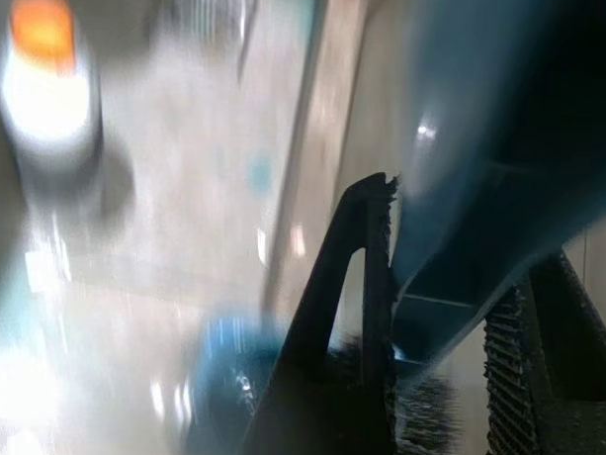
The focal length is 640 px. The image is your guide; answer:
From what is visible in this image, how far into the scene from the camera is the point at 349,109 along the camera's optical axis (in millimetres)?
716

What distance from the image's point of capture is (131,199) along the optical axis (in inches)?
25.07

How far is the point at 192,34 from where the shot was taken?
705 millimetres

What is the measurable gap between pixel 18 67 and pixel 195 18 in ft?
1.165

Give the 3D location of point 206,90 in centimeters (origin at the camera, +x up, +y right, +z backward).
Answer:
(14.6, -10.2, -69.4)

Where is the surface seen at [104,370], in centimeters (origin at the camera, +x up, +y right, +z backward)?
(-12.6, -17.4, -57.8)

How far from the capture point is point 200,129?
0.679 m

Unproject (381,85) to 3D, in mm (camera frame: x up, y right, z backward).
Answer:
(165, 91, -733)

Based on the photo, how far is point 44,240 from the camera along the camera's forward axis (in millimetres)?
604

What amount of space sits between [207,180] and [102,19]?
19.4 centimetres

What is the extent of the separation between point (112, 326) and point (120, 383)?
0.168ft

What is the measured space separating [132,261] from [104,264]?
0.025 metres

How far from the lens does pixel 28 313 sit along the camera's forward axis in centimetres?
57.9

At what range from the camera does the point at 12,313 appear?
1.888 feet

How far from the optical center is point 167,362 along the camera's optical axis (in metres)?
0.595

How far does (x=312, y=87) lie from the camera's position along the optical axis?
0.710 metres

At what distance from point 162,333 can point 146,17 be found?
13.03 inches

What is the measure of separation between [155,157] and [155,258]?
0.343 feet
